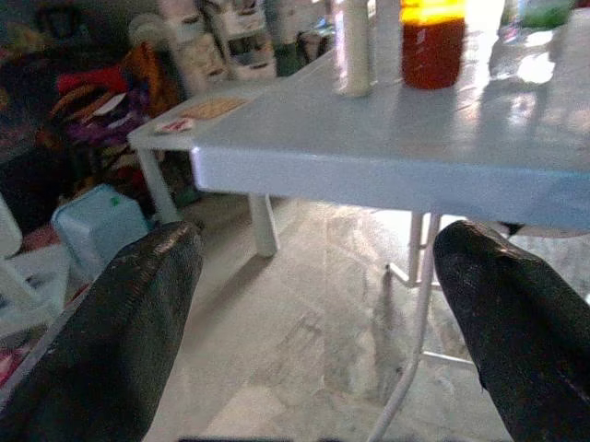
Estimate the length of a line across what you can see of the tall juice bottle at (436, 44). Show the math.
Actual span ≈ 5.9 cm
Opposite edges: (402, 44), (462, 44)
Span in pixels = 462 - 402 = 60 px
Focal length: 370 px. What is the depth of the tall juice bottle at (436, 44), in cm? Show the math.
Distance from the camera = focal length × actual span / span in pixels = 370 × 5.9 / 60 = 36.4 cm
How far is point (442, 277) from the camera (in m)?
0.096
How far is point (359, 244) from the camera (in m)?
1.212
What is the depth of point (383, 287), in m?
1.049
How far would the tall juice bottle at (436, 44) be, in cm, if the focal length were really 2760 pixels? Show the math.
Distance from the camera = focal length × actual span / span in pixels = 2760 × 5.9 / 60 = 271.4 cm
